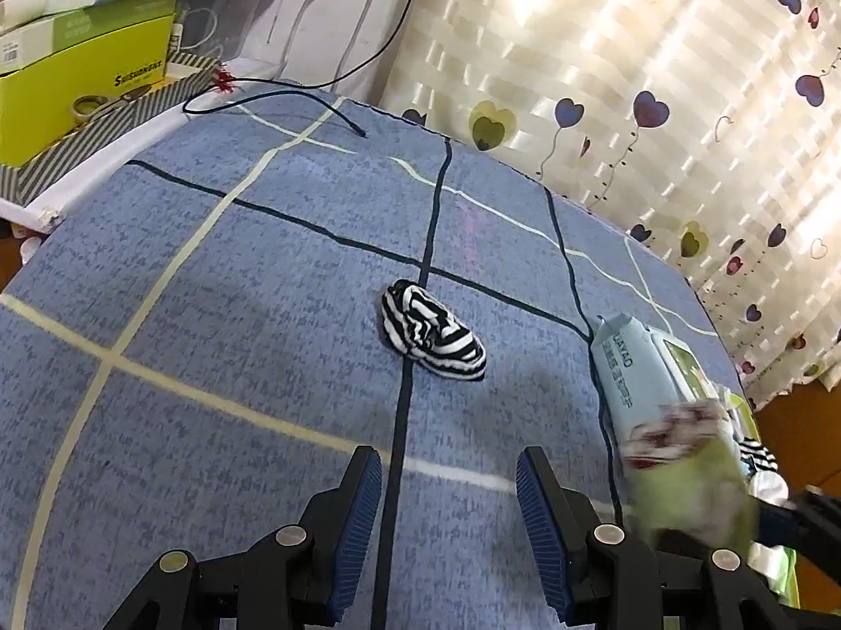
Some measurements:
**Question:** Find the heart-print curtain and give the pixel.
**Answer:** (711, 110)

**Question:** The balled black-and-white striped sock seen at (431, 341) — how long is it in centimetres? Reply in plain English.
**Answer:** Somewhere around 8.1 cm.

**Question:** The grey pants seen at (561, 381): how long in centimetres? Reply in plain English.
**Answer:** I can't find the grey pants in this picture.

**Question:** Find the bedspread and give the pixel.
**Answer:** (184, 440)

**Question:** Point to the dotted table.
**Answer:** I can't spot any dotted table.

